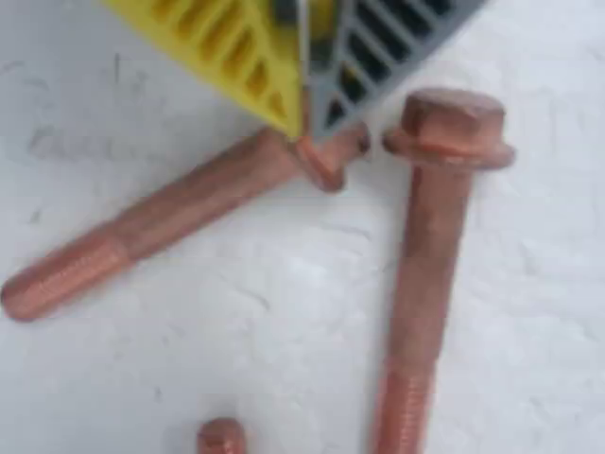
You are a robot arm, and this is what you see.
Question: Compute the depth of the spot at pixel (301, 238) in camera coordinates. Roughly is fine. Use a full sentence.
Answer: The depth of the spot at pixel (301, 238) is 14 cm.

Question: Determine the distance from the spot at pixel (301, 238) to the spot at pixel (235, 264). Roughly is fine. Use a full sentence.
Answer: A string stretched from the spot at pixel (301, 238) to the spot at pixel (235, 264) would measure 2 cm.

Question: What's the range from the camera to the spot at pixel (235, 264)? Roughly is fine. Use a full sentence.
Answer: The camera is separated from the spot at pixel (235, 264) by 14 cm.

